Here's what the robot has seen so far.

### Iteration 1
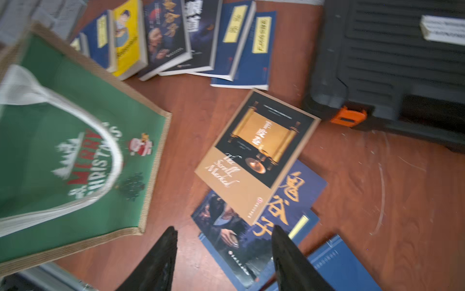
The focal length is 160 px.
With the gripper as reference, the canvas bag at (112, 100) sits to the left.

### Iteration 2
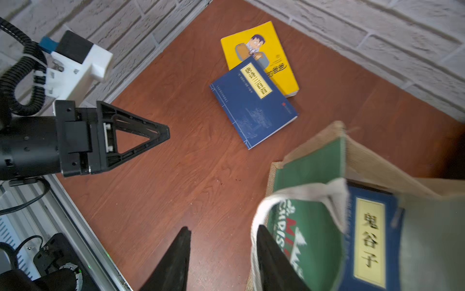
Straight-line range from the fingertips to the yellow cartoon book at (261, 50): 445 mm.
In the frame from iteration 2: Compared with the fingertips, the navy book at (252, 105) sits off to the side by 57 mm to the right.
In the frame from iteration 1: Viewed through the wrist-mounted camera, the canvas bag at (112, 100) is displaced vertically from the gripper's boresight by 30 mm up.
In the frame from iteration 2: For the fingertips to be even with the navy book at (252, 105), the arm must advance 318 mm.
